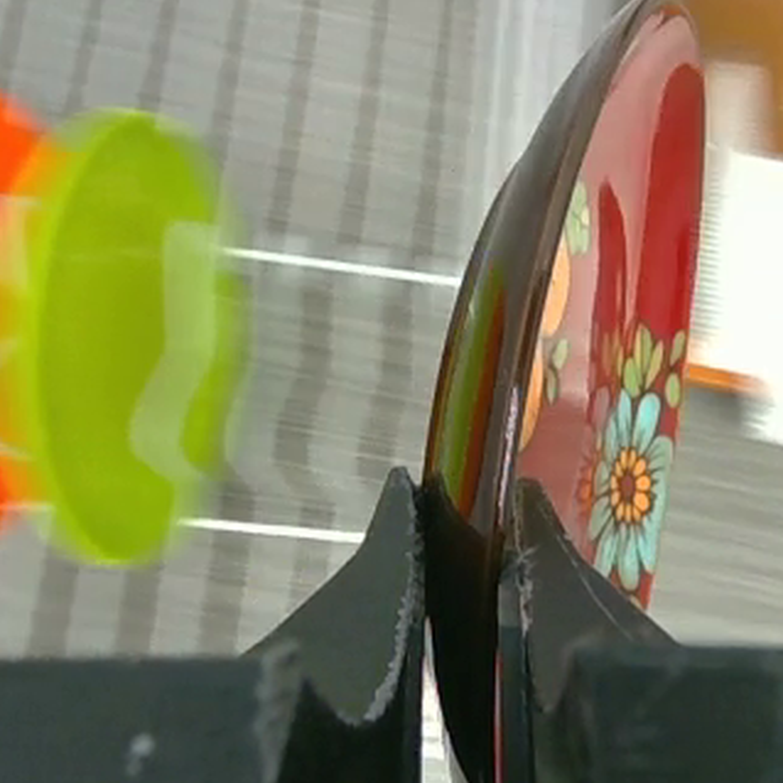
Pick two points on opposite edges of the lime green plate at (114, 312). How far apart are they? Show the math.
True span ≈ 14.6 cm
Edge pixels: (115, 111), (115, 563)
Apparent span = 563 − 111 = 452 px
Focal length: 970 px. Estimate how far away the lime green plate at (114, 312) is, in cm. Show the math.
Distance = focal length × true span ÷ apparent span = 970 × 14.6 ÷ 452 = 31.3 cm
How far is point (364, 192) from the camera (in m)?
0.431
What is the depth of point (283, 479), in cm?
39.4
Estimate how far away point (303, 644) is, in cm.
8.1
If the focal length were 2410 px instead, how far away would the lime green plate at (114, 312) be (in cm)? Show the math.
Distance = focal length × true span ÷ apparent span = 2410 × 14.6 ÷ 452 = 77.8 cm
